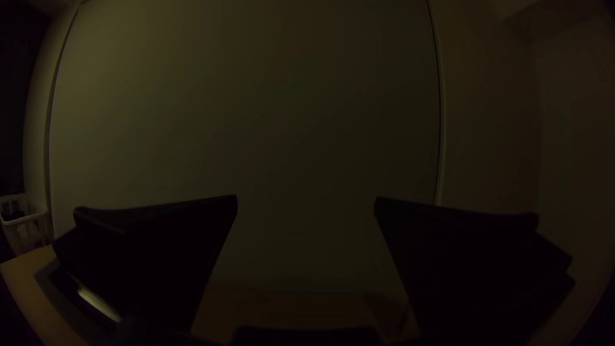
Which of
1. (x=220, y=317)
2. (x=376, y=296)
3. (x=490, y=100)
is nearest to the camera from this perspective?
(x=220, y=317)

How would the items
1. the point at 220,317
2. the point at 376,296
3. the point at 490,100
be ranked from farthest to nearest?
the point at 376,296, the point at 490,100, the point at 220,317

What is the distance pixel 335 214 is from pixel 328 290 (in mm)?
281

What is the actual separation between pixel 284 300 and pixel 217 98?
0.64 metres

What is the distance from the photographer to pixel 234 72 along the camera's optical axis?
2.034 feet

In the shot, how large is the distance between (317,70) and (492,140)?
60.6 cm

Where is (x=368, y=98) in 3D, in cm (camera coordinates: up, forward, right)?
(14.8, 65.0, 19.2)

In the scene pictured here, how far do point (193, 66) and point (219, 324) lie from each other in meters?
0.75

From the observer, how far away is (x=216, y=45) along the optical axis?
61.8 cm

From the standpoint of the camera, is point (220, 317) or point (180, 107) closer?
point (220, 317)

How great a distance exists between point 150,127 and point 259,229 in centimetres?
48.6

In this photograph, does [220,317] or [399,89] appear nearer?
[220,317]

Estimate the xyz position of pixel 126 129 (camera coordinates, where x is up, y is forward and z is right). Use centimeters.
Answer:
(5.8, 58.5, -63.5)

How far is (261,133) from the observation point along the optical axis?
622 mm

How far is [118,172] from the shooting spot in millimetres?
575

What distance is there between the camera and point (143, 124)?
592 mm

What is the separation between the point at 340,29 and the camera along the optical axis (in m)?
0.65

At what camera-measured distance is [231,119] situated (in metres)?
0.62

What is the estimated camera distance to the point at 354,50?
0.65m

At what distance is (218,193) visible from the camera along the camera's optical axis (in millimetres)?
606

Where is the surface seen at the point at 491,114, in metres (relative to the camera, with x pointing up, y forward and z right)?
(0.104, 0.522, 0.599)

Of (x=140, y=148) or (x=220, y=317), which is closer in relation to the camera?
(x=220, y=317)

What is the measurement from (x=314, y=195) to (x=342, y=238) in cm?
16.9
